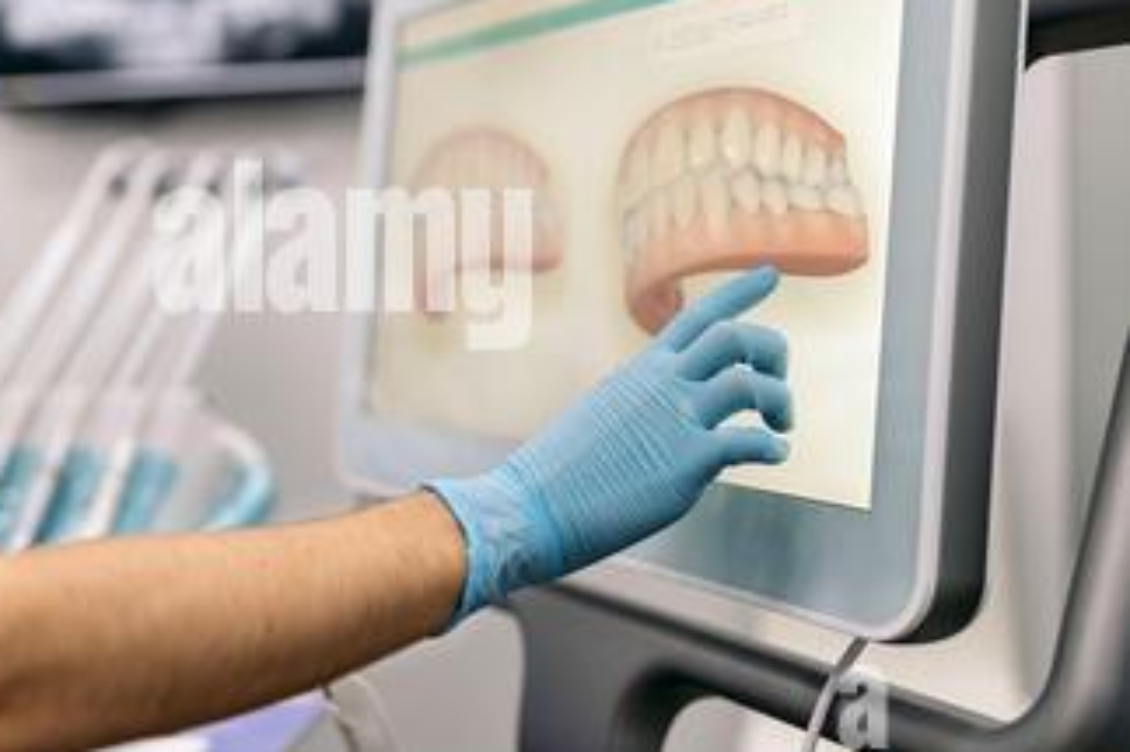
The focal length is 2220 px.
**How far away from the viewer does the dental instrument at x=54, y=348 sit?**
That's 1.794 m.

